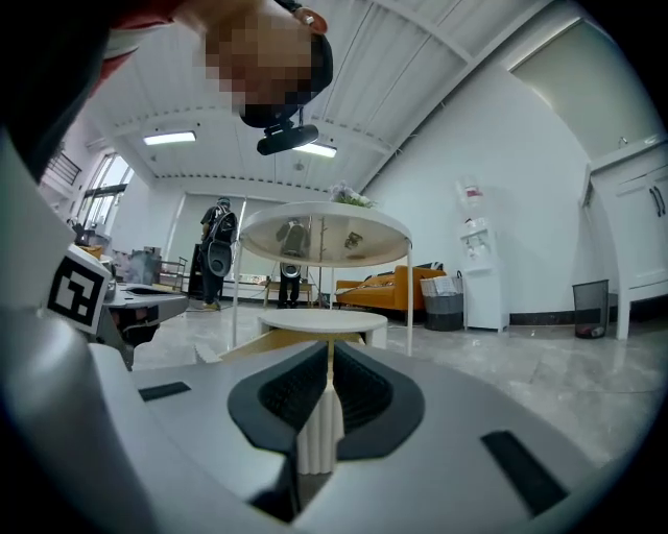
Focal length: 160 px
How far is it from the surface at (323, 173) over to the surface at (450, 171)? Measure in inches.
103.2 inches

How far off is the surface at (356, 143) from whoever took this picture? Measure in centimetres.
It's roughly 223.2 centimetres from the lens.

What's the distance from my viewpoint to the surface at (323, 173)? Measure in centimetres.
Close to 327.9 centimetres.

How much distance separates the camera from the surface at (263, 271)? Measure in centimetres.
Its depth is about 344.4 centimetres.

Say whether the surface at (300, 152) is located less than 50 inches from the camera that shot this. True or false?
false

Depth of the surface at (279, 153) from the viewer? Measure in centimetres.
Roughly 266.5 centimetres.

